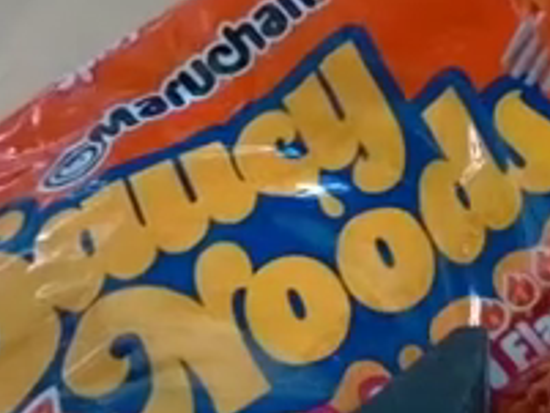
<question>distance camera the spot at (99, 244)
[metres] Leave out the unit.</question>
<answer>0.126</answer>
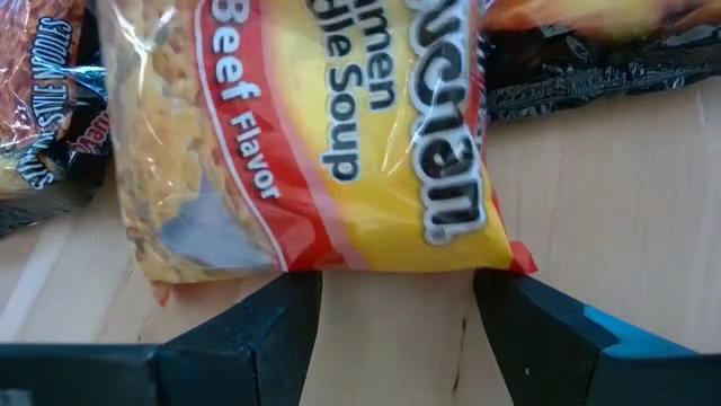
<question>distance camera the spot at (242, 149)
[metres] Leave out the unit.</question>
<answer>0.089</answer>
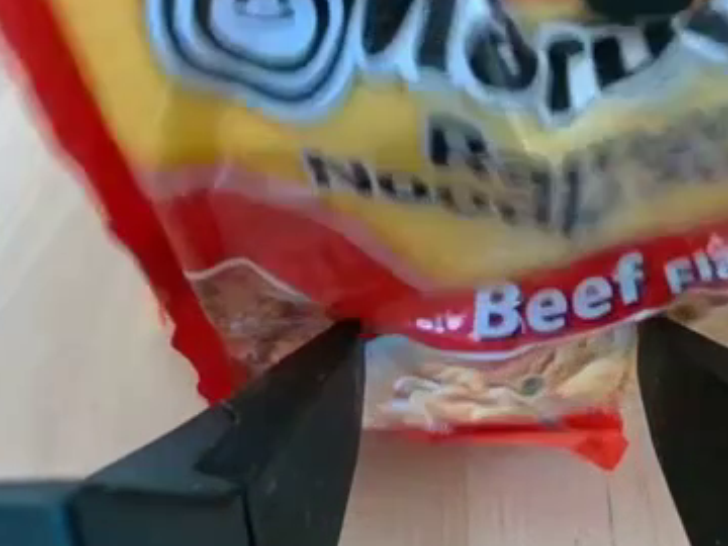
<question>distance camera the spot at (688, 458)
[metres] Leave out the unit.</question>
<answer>0.087</answer>
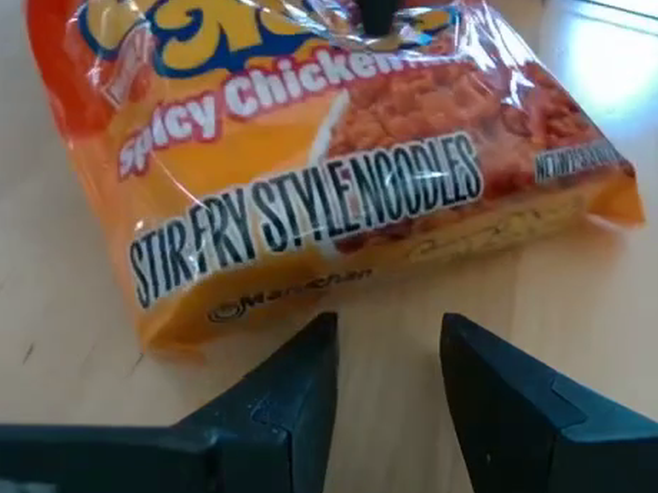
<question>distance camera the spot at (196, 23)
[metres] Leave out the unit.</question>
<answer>0.102</answer>
